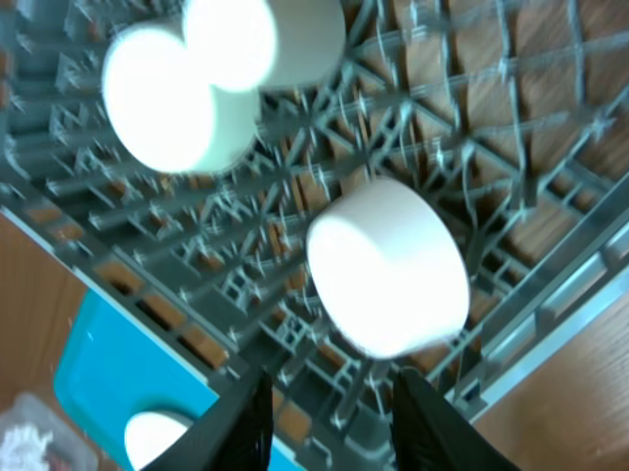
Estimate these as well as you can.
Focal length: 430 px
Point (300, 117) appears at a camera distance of 13 inches.
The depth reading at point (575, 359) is 13 inches.
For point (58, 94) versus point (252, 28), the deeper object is point (58, 94).
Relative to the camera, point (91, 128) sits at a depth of 18 inches.
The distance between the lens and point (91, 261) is 16 inches.
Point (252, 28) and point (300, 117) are 4 inches apart.
